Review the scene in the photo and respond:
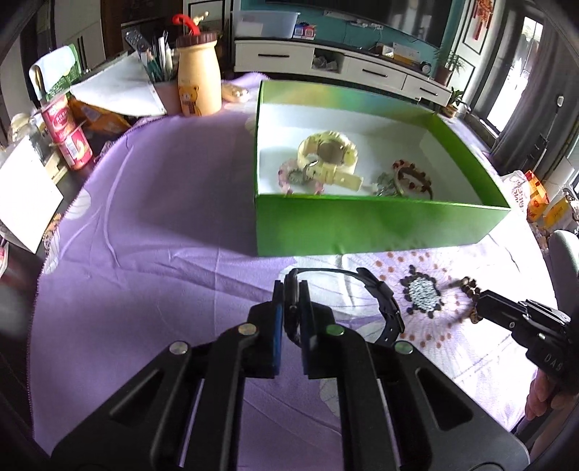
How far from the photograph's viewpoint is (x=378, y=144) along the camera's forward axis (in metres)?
0.30

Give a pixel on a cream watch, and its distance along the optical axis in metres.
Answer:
(329, 155), 0.243 metres

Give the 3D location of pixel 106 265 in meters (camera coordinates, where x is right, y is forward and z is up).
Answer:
(-0.170, 0.152, -0.033)

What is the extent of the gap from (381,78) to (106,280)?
2104mm

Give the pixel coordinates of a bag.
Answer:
(521,192)

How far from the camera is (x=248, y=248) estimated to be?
18.2 cm

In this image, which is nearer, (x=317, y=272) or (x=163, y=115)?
(x=317, y=272)

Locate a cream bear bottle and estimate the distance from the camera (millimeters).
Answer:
[197, 79], 254 millimeters

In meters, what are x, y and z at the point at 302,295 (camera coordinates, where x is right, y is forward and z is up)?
(0.006, 0.105, -0.032)

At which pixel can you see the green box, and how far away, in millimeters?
(362, 224), 150 millimeters

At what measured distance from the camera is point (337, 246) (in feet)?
0.58

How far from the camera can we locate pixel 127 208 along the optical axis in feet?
0.62

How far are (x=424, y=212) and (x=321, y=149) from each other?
0.459ft

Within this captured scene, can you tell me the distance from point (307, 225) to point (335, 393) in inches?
4.83

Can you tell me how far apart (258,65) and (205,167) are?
1666mm

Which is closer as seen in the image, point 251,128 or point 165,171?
point 165,171

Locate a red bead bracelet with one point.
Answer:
(412,177)

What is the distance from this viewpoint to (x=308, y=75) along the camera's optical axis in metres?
1.48

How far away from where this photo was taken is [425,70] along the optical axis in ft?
4.69

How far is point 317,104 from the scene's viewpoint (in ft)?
0.87

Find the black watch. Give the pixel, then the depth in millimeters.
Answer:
(380, 300), 135 millimeters

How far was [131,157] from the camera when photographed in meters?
0.24

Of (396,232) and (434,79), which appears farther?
(434,79)
